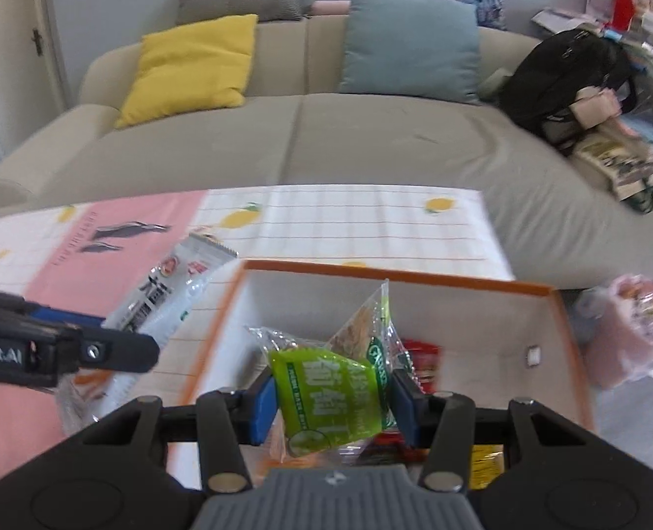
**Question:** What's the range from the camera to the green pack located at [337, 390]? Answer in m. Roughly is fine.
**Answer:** 0.12m.

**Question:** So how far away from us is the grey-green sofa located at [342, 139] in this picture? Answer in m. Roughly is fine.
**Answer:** 0.80m.

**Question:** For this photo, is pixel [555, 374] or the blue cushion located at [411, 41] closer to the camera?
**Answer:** Pixel [555, 374].

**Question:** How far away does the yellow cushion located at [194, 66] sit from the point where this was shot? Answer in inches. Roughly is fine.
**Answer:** 39in.

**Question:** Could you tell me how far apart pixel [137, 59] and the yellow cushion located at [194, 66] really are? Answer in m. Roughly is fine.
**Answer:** 0.38m.

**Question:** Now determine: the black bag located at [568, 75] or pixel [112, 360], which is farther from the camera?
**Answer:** The black bag located at [568, 75].

